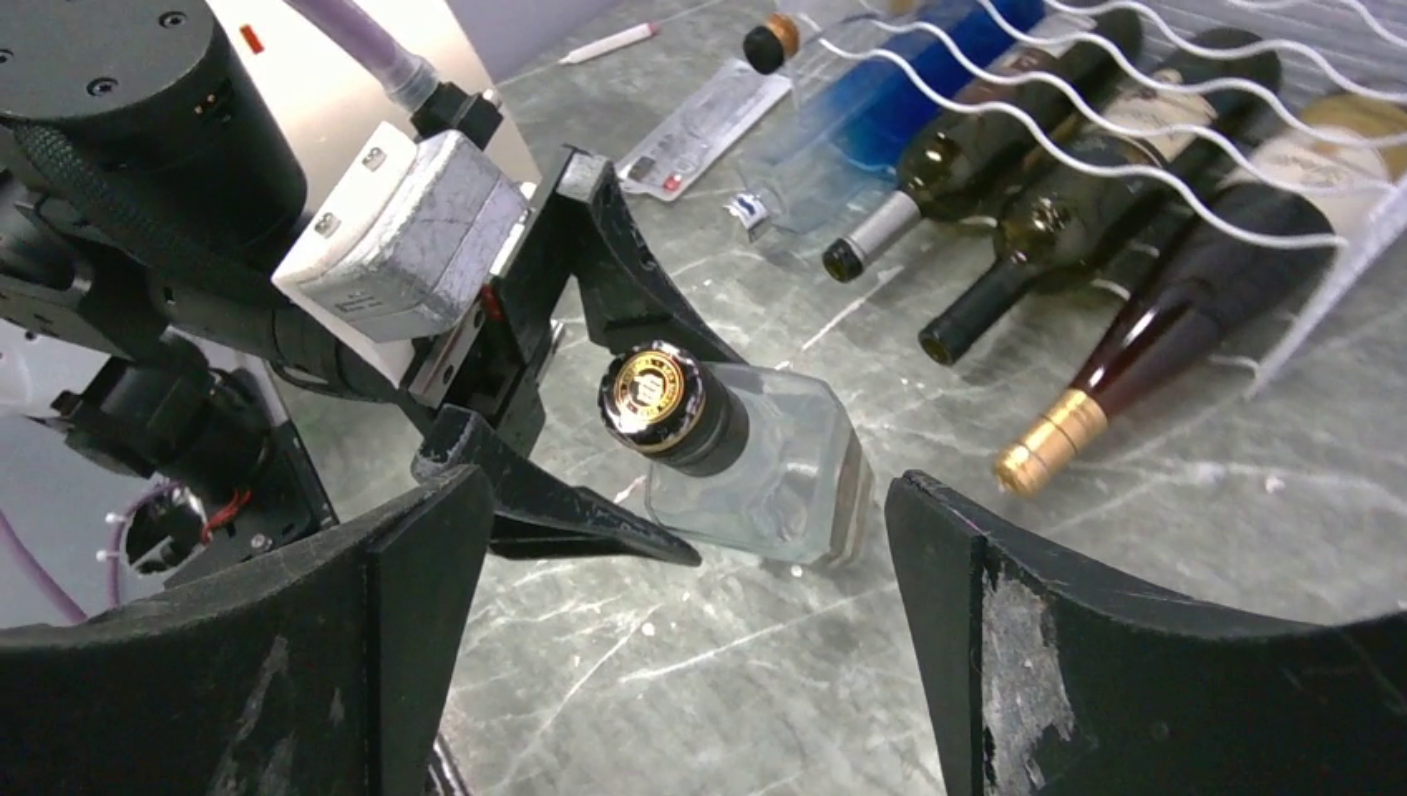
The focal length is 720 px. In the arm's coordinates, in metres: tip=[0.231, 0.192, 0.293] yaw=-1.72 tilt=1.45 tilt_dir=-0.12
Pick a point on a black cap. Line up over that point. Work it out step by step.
Black cap: pixel (671, 413)
Spot straight below the gripper: (814, 714)
Error right in the image ~ -0.010 m
Error up in the image ~ 0.029 m
Image right, in the arm's axes = (cos(yaw), sin(yaw)) = (cos(-1.72), sin(-1.72)) = (-0.149, -0.989)
Image up, in the arm's axes = (-sin(yaw), cos(yaw)) = (0.989, -0.149)
Move = error right * image right + error up * image up = -0.010 * (-0.149, -0.989) + 0.029 * (0.989, -0.149) = (0.030, 0.006) m
New position = tip + move = (0.231, 0.192) + (0.030, 0.006) = (0.261, 0.198) m
Distance to move = sqrt(0.030**2 + 0.006**2) = 0.031 m
Lined up already (within 0.02 m)? 0.031 >= 0.02, so no
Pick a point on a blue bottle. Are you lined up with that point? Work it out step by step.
Blue bottle: pixel (823, 158)
Spot straight below the gripper: (814, 714)
Error right in the image ~ 0.037 m
Error up in the image ~ 0.354 m
Image right, in the arm's axes = (cos(yaw), sin(yaw)) = (cos(-1.72), sin(-1.72)) = (-0.149, -0.989)
Image up, in the arm's axes = (-sin(yaw), cos(yaw)) = (0.989, -0.149)
Move = error right * image right + error up * image up = 0.037 * (-0.149, -0.989) + 0.354 * (0.989, -0.149) = (0.345, -0.089) m
New position = tip + move = (0.231, 0.192) + (0.345, -0.089) = (0.576, 0.103) m
Distance to move = sqrt(0.345**2 + (-0.089)**2) = 0.356 m
Lined up (within 0.02 m)? 0.356 >= 0.02, so no
